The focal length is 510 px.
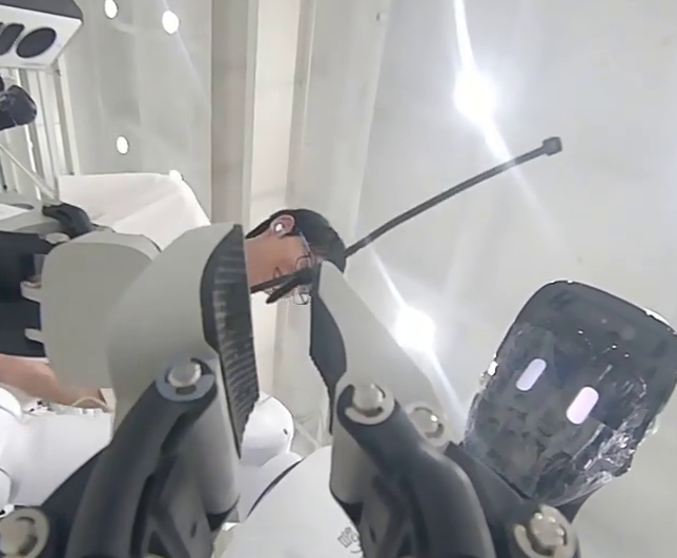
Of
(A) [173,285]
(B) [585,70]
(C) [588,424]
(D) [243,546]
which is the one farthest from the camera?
(B) [585,70]

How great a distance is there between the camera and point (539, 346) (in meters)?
0.511

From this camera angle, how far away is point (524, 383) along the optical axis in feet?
1.641

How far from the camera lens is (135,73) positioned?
16.183 feet

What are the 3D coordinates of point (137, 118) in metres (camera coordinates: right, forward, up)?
(-2.139, 5.139, 1.727)

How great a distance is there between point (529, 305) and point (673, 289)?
2.811 m

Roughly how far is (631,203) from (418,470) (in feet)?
10.775

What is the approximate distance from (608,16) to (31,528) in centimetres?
342.1

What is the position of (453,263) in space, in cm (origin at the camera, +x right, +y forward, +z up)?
(84.8, 385.0, 11.7)

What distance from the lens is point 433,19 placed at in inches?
139.84

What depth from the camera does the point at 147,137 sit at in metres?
5.134

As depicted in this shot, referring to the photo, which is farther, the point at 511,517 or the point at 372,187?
the point at 372,187

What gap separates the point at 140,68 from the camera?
4875mm

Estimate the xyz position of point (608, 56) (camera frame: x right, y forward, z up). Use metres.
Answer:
(1.461, 2.834, 1.212)

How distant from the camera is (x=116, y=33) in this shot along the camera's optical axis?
16.136 ft

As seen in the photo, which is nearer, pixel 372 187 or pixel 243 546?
pixel 243 546

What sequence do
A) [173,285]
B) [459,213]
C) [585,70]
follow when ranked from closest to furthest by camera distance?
[173,285], [585,70], [459,213]

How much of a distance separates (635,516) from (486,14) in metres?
3.288

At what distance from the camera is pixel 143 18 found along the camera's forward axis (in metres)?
4.622

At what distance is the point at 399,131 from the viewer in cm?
399.5

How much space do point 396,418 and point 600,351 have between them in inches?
18.25

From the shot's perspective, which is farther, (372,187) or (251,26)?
(372,187)

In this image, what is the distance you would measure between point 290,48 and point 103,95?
2586 millimetres
